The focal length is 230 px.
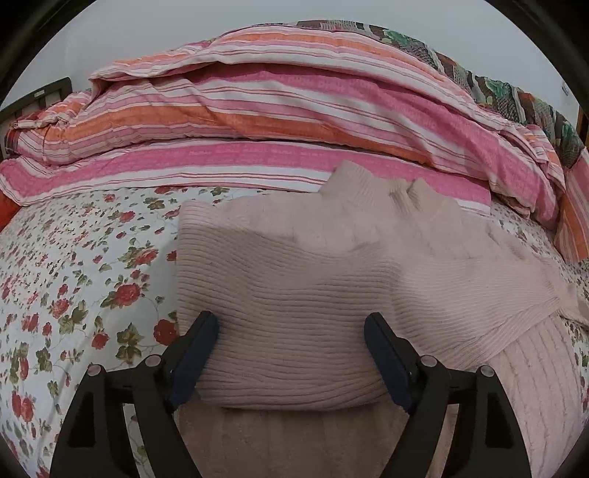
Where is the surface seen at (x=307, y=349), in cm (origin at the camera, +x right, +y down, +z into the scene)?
(0.8, 4.7, 10.5)

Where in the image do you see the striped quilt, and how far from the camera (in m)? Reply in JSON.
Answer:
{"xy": [258, 109], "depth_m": 0.250}

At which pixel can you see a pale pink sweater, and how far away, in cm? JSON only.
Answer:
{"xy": [294, 295], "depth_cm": 12.6}

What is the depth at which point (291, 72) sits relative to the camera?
223 millimetres

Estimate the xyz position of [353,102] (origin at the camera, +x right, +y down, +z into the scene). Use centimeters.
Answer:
(8.2, -20.0, 23.8)

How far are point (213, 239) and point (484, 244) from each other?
27.3 centimetres

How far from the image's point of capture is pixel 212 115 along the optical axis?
0.830 ft

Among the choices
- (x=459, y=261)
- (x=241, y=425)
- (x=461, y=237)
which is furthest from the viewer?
(x=461, y=237)

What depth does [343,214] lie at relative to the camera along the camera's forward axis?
0.656ft

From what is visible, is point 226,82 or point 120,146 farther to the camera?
point 120,146

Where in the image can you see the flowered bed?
(74, 275)

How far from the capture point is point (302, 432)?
78 mm

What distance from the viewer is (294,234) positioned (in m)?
0.18

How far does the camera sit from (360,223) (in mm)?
194

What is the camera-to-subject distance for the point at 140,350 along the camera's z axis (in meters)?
0.10

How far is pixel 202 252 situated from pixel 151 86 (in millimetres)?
314

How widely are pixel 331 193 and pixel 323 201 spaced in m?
0.02

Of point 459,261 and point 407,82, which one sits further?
point 407,82

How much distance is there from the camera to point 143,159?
0.883 ft

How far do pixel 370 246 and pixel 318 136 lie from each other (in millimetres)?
195
